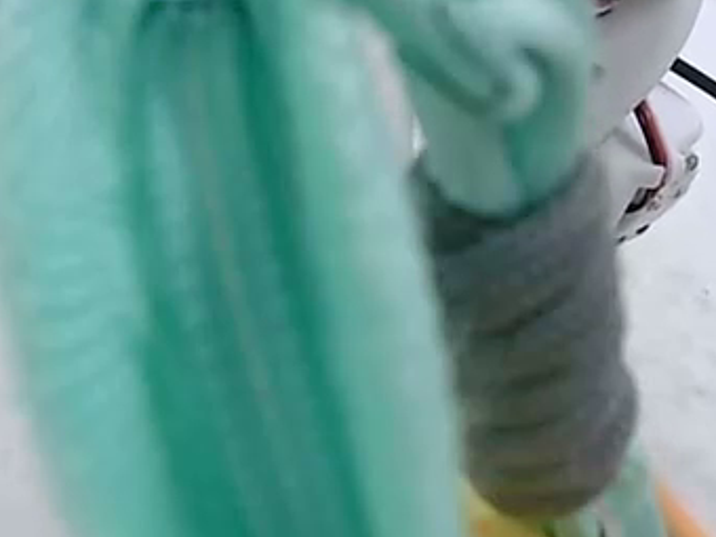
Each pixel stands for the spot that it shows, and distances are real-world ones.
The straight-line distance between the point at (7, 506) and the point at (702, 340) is 231 millimeters.
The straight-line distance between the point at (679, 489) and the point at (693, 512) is 8 millimeters.
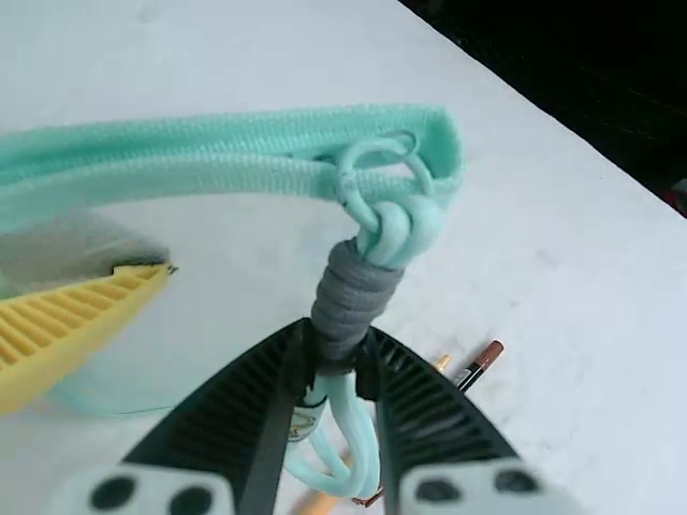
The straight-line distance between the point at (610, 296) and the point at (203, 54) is 358 millimeters.
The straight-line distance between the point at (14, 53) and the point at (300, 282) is 257 millimeters.
